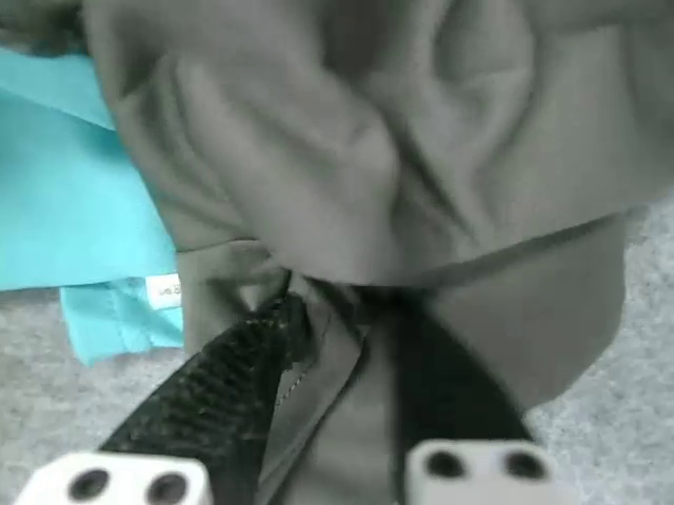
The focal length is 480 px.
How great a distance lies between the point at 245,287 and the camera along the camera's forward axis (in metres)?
0.133

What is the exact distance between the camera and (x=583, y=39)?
12.2 cm

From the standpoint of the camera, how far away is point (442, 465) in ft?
0.252

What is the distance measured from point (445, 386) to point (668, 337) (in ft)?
0.297

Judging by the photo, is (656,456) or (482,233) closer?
(482,233)

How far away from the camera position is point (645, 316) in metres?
0.141

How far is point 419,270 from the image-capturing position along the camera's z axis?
0.129 m

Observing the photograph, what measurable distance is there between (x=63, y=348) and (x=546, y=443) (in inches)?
5.87

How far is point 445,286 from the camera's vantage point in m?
0.131

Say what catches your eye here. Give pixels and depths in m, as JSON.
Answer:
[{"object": "small white label", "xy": [161, 291], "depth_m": 0.138}]

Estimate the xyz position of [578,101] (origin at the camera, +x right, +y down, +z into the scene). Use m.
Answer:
(0.064, -0.038, 0.124)

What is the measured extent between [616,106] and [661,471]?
0.117 meters

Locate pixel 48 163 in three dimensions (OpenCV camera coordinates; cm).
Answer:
(-7.6, -2.3, 13.0)

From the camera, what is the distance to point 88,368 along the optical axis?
14.2 centimetres

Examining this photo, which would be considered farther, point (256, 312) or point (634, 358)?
point (634, 358)

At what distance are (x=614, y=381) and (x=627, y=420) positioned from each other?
0.014 meters

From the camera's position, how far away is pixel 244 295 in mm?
134

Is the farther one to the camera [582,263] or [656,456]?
[656,456]
